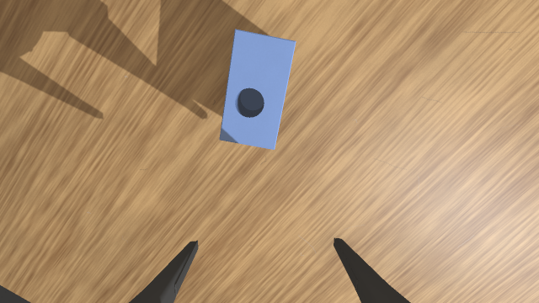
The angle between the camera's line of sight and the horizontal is 74°.
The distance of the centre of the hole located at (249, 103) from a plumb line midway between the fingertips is 7.0 centimetres.
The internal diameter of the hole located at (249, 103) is 1.7 centimetres.
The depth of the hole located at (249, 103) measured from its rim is 3.2 centimetres.
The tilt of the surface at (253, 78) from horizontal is 0°.
